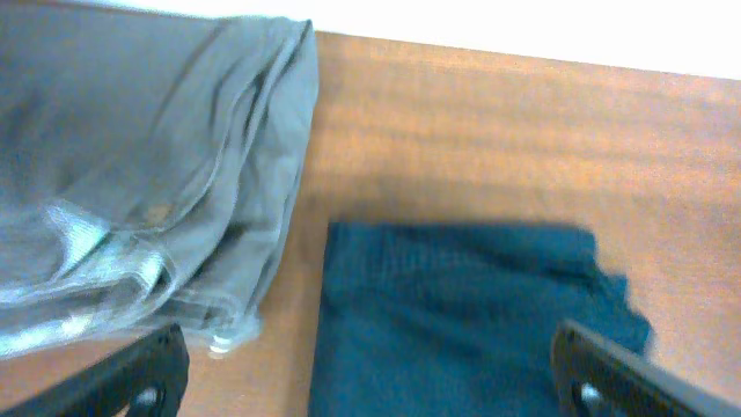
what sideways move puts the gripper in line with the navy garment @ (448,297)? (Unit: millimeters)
right 59 mm
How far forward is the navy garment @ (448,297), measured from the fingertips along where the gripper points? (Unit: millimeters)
155 mm
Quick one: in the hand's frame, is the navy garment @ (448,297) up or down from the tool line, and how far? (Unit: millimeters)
down 113 mm
